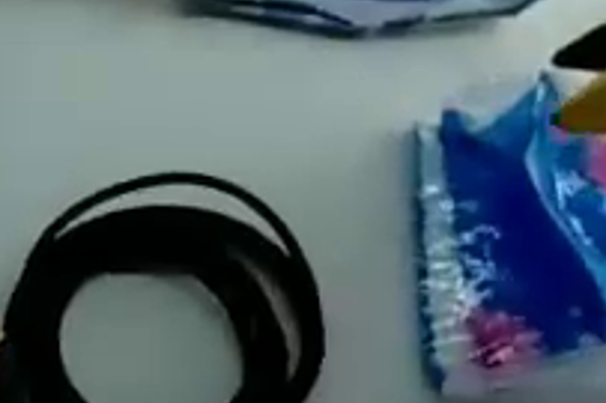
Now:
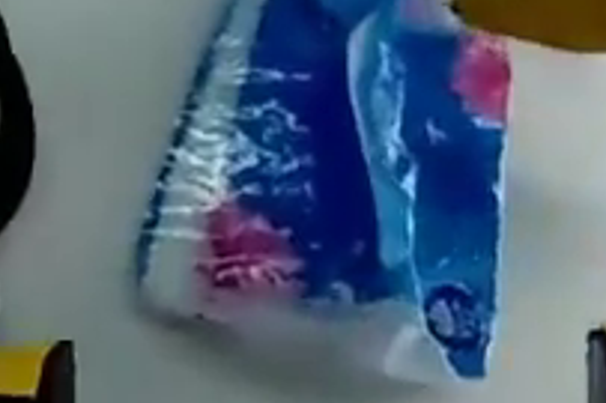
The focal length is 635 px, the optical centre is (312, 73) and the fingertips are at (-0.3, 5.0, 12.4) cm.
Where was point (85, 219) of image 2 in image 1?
[377, 350]
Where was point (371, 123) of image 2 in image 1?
[566, 221]
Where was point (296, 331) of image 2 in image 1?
[555, 380]
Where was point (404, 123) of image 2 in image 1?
[577, 214]
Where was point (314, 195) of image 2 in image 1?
[535, 284]
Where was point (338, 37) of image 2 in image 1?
[511, 164]
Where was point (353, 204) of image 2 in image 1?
[567, 282]
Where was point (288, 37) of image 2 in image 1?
[470, 174]
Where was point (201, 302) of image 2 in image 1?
[485, 383]
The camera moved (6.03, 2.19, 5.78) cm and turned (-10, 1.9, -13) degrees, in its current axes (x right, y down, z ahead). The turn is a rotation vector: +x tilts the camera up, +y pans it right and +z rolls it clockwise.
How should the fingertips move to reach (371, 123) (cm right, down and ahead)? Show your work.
Same point in image 1: (566, 221)
Lens distortion: too large to triangulate
Estimated depth ≈ 17.1 cm
Right of the camera = (x − centre x) × depth ÷ focal length = (371 − 312) × 17.1 ÷ 635 = 1.6 cm
Down from the camera = (y − centre y) × depth ÷ focal length = (123 − 73) × 17.1 ÷ 635 = 1.3 cm
From the fingertips = (right, down, depth) − fingertips = (1.6, 1.3, 17.1) − (-0.3, 5.0, 12.4) = (1.9, -3.7, 4.7) cm
Would closing now pinch that exact spot? no
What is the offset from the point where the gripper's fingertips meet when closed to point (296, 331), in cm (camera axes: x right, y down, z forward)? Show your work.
Same point in image 1: (555, 380)
Lens distortion: too large to triangulate
Estimated depth ≈ 15.2 cm
Right of the camera ≈ -0.4 cm
Down from the camera ≈ 6.5 cm
From the fingertips = (right, down, depth) − fingertips = (-0.4, 6.5, 15.2) − (-0.3, 5.0, 12.4) = (-0.1, 1.5, 2.8) cm
Would closing now pinch that exact spot? no
